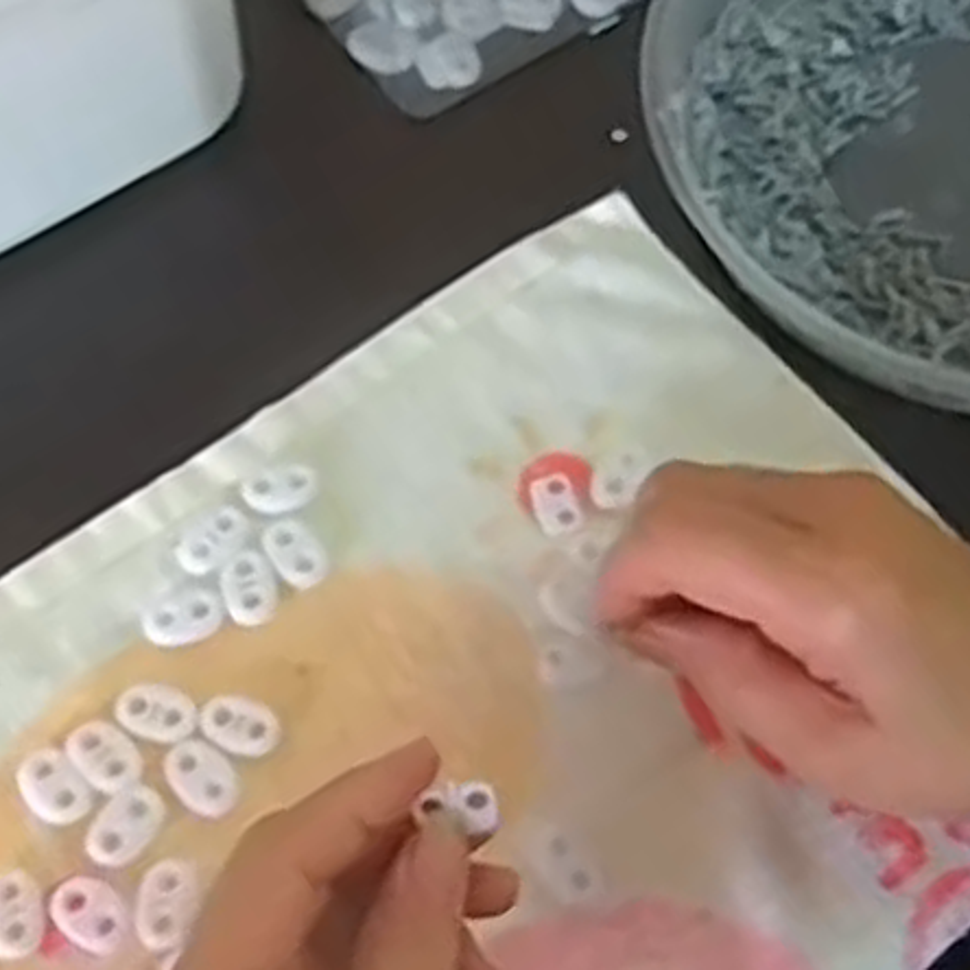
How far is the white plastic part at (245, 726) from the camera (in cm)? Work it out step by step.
Opposite edges: (199, 725), (281, 725)
Physical size ≈ 2.2 cm
Size in pixels = 281 - 199 = 82 px
Focal length ≈ 1450 px
Depth = focal length * physical size / size in pixels = 1450 * 2.2 / 82 = 38.9 cm
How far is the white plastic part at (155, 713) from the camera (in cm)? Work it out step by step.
Opposite edges: (112, 713), (197, 713)
Physical size ≈ 2.3 cm
Size in pixels = 197 - 112 = 85 px
Depth = focal length * physical size / size in pixels = 1450 * 2.3 / 85 = 39.2 cm
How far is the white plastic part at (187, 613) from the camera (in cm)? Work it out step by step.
Opposite edges: (142, 629), (223, 607)
Physical size ≈ 2.3 cm
Size in pixels = sqrt((223 - 142)^2 + (629 - 607)^2) = 84 px
Depth = focal length * physical size / size in pixels = 1450 * 2.3 / 84 = 39.7 cm
